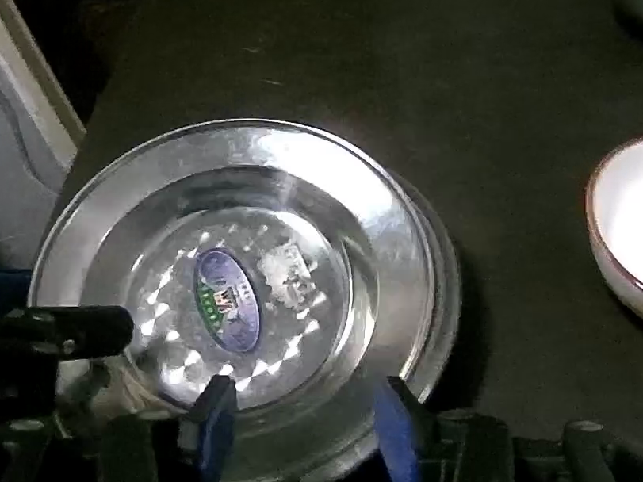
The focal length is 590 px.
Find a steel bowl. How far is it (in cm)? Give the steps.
Pixel: (259, 250)
Endpoints: (138, 392), (397, 181)
Apparent span = √((397 − 138)² + (392 − 181)²) = 334 px
Real span ≈ 11.5 cm
Depth = focal length × real span ÷ apparent span = 590 × 11.5 ÷ 334 = 20.3 cm
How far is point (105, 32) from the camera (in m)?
1.652
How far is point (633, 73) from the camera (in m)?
0.296
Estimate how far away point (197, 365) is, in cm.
19.6
